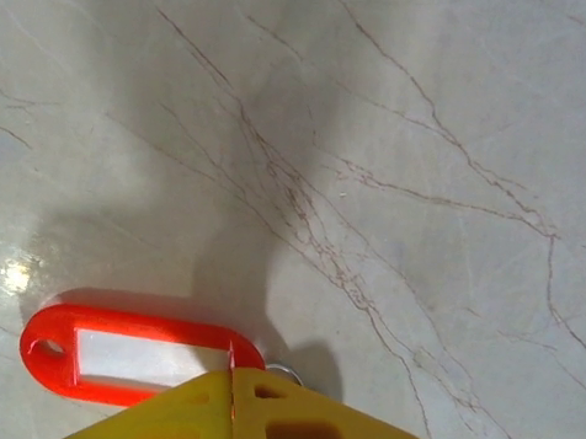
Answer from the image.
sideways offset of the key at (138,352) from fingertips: 0.019 meters left
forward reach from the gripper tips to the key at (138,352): 0.008 meters
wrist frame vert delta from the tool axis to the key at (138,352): 0.004 meters up
